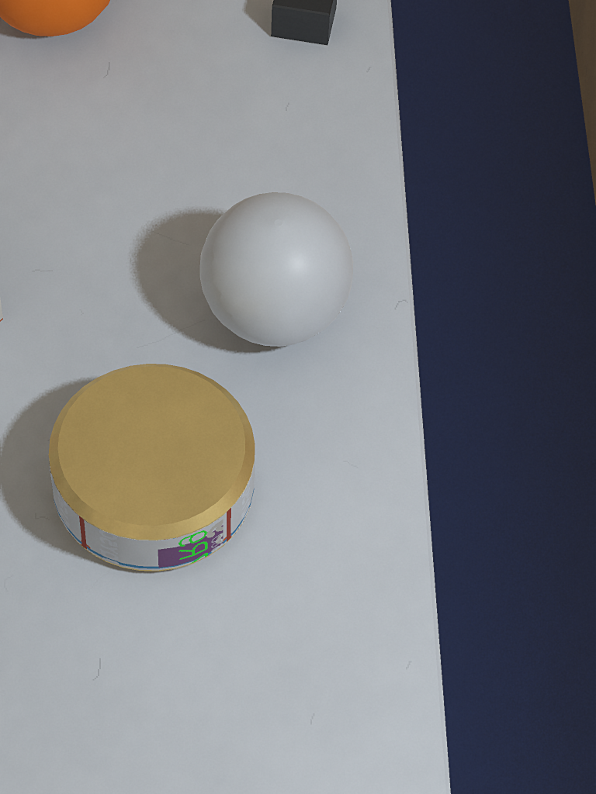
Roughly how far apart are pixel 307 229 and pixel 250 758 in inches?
8.81

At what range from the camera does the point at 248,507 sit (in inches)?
37.03

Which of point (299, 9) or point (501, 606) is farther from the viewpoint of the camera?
point (501, 606)

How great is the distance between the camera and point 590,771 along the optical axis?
1777mm

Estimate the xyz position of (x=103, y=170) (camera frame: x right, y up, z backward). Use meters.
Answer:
(-0.090, 0.105, -1.045)

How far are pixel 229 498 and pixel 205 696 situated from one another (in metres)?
0.080

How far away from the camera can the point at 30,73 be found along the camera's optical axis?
1075 mm

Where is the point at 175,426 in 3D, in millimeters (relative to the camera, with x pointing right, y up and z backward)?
(-50, -12, -929)

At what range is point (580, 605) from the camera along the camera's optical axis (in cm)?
185.7

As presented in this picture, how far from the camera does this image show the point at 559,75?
216.9 cm

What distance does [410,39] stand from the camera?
7.178 ft

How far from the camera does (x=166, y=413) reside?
93.2 centimetres

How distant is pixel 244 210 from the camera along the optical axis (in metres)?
0.957

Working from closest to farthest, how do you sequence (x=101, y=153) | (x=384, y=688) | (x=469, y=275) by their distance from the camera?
(x=384, y=688) < (x=101, y=153) < (x=469, y=275)

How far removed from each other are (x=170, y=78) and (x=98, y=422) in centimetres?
22.1

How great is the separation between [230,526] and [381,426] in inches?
3.52

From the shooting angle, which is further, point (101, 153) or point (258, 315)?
point (101, 153)
